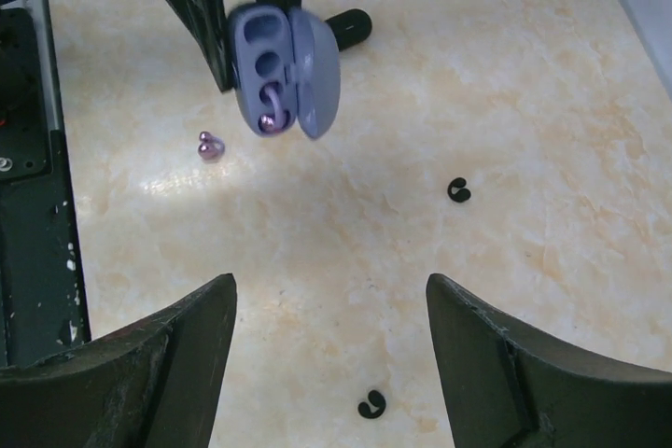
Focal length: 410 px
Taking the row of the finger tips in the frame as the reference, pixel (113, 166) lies above it.
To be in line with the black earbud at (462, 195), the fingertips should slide 13.2 cm right.
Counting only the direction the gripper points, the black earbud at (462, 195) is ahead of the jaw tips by 22.2 cm.
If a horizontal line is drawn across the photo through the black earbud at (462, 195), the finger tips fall below it.
